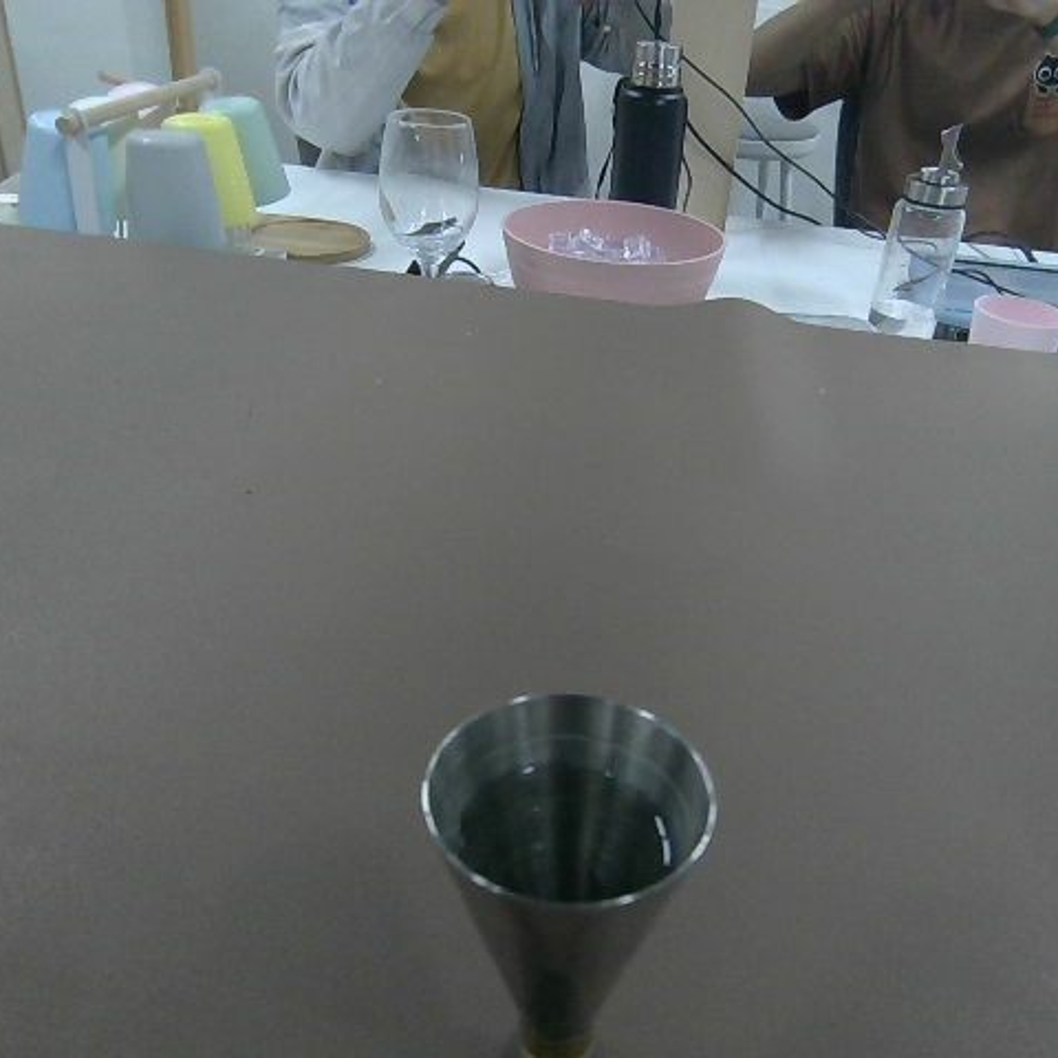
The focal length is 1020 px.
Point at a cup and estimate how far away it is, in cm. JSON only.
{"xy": [1008, 320], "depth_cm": 80.9}
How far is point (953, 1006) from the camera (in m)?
0.27
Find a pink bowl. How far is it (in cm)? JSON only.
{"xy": [675, 281], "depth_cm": 82.9}
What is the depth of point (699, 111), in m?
1.21
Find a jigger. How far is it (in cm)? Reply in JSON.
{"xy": [567, 803], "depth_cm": 18.9}
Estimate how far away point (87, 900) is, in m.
0.28
